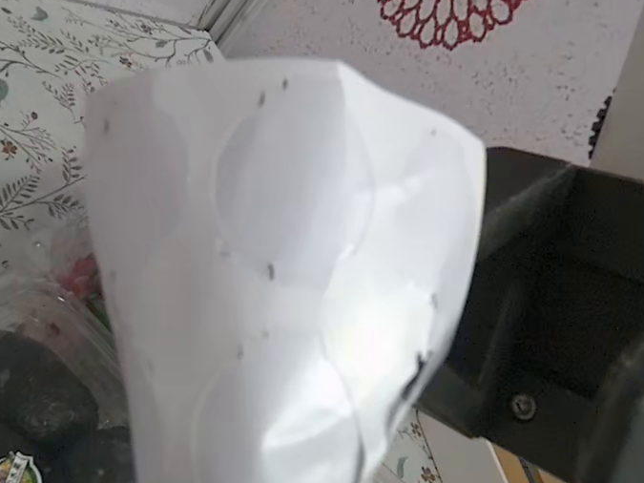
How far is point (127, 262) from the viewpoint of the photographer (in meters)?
0.072

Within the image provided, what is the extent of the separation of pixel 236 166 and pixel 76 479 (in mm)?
231

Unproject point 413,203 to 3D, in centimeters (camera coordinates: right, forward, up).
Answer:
(1.0, 7.9, 0.4)

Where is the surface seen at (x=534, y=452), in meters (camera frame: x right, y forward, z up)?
(0.048, 0.148, -0.046)

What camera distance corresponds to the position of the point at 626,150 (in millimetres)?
162

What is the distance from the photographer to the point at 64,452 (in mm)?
272

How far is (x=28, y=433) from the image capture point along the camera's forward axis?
0.272 metres

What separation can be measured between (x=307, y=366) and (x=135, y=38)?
26.23 inches

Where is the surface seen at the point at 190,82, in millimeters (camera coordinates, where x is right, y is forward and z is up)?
(-16, 74, 17)

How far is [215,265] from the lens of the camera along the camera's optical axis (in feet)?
0.226

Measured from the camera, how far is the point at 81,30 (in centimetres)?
60.8

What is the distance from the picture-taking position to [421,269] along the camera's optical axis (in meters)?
0.079

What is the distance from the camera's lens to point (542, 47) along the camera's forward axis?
0.710 m

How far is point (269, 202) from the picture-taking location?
2.75 inches

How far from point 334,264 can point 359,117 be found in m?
0.016
